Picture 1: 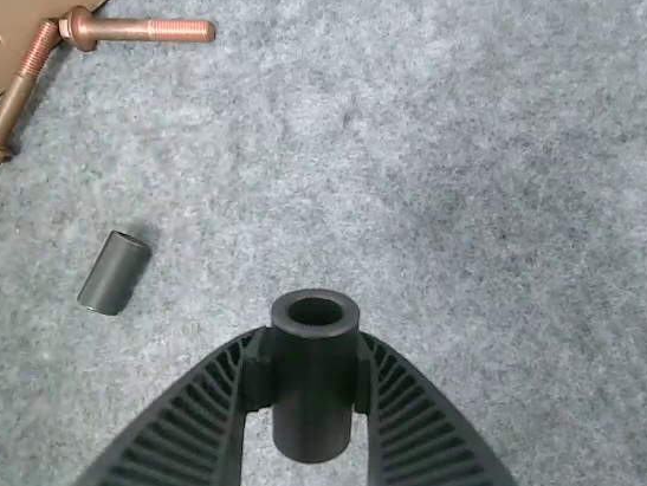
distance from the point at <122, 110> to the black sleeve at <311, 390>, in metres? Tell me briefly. ~0.196 m
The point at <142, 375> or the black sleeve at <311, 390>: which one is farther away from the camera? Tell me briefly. I think the point at <142, 375>.
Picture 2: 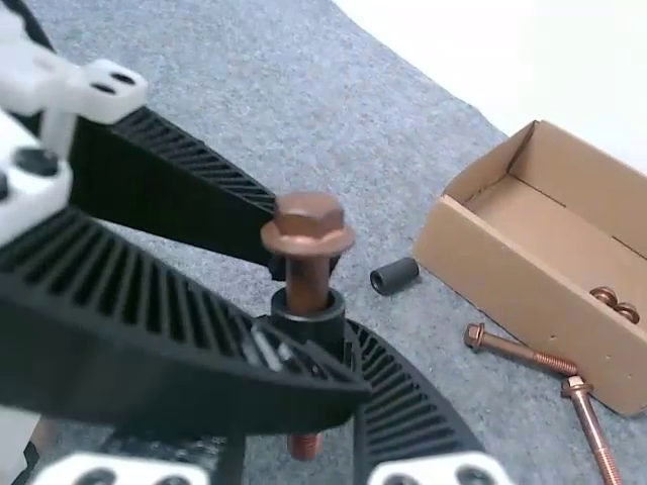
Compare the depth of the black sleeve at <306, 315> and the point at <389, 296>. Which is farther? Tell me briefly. Farther: the point at <389, 296>
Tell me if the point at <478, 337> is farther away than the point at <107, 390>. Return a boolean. true
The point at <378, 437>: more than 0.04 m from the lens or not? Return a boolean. true
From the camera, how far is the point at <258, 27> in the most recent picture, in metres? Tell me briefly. Close to 0.554 m.
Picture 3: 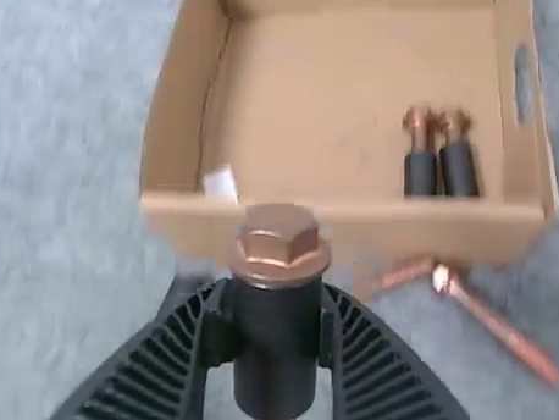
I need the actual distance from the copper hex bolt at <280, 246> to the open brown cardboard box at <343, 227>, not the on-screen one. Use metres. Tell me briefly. Estimated: 0.139 m.
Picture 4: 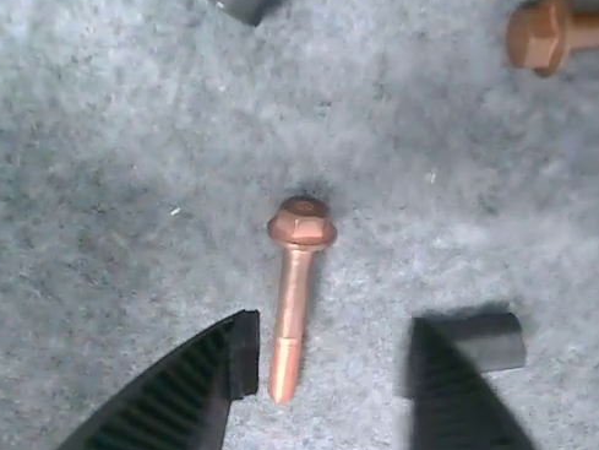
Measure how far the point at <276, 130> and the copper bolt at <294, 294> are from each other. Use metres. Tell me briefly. Around 0.051 m.
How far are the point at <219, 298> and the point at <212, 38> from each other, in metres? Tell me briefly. The distance is about 0.083 m.
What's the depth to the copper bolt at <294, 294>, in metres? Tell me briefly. That's 0.172 m.
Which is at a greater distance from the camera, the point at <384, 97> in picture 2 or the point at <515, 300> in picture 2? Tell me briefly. It would be the point at <384, 97> in picture 2.
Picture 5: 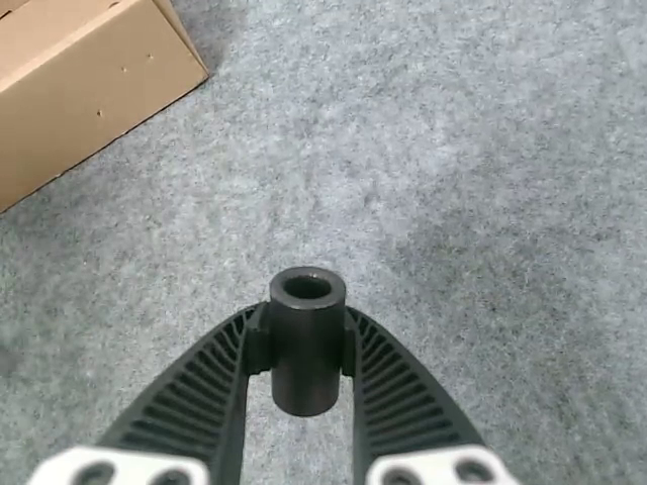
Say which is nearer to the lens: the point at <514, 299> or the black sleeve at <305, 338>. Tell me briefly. The black sleeve at <305, 338> is nearer the lens.
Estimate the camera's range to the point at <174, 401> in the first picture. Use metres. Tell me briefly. Depth: 0.102 m.
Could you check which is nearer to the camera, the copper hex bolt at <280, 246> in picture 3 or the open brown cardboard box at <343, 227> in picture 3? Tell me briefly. Looks like the copper hex bolt.
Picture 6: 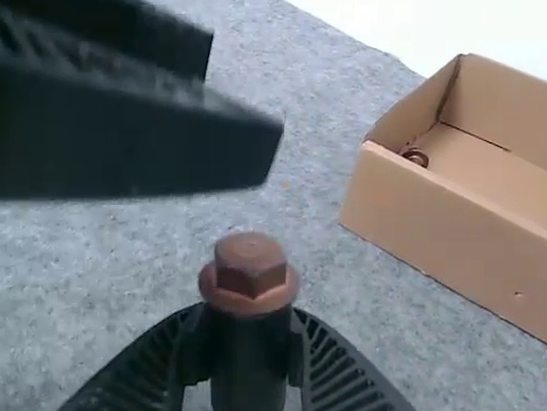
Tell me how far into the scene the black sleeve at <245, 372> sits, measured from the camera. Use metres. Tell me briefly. 0.120 m from the camera.
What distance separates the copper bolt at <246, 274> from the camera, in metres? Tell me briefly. Approximately 0.109 m.
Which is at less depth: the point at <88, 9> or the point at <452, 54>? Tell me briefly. The nearer one is the point at <88, 9>.
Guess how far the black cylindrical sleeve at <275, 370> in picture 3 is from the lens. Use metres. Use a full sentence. The black cylindrical sleeve at <275, 370> in picture 3 sits about 0.122 m away.
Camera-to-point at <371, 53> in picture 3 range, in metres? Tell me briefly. Its depth is about 0.357 m.
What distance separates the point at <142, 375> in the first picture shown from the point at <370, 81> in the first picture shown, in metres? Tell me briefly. Straight line: 0.163 m.
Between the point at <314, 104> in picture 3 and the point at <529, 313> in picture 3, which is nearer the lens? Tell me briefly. The closer one is the point at <529, 313> in picture 3.
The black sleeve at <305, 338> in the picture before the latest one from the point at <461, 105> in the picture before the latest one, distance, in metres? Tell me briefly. Approximately 0.175 m.
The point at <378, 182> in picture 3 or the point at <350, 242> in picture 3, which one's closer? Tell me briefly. I'd say the point at <350, 242> in picture 3.
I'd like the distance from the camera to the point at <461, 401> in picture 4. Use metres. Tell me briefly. Its depth is about 0.100 m.
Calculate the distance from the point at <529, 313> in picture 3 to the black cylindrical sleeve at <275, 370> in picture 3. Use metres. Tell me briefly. Estimated: 0.198 m.
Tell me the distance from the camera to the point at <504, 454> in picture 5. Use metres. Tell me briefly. Close to 0.186 m.
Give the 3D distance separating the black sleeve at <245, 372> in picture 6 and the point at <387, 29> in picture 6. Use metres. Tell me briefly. Straight line: 0.503 m.
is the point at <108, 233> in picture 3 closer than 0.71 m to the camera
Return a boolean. true
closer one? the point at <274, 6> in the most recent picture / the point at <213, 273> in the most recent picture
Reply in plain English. Looks like the point at <213, 273> in the most recent picture.
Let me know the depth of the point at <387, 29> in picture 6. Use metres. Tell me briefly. The point at <387, 29> in picture 6 sits about 0.551 m away.
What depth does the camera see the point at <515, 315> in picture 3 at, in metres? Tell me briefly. Around 0.275 m.
